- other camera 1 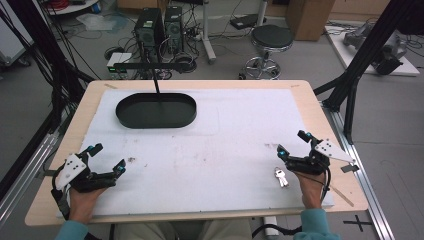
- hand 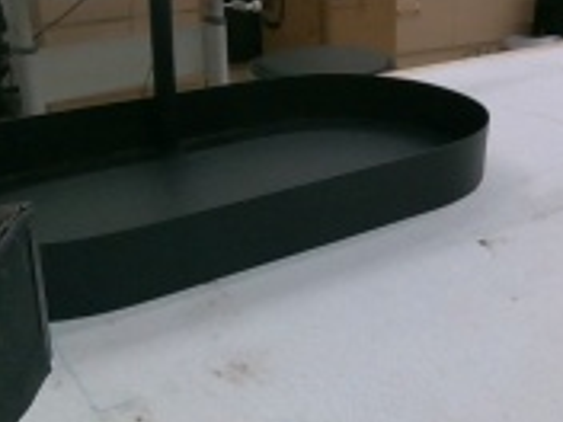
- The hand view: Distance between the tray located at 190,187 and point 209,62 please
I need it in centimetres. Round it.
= 180
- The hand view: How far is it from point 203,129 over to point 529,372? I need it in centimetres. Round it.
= 25
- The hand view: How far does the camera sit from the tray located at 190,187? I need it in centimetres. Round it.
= 35
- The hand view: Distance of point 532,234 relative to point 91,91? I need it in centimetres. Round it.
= 180
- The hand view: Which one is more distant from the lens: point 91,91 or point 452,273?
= point 91,91
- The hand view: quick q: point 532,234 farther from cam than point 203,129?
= no
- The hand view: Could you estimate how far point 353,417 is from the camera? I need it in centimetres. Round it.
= 20
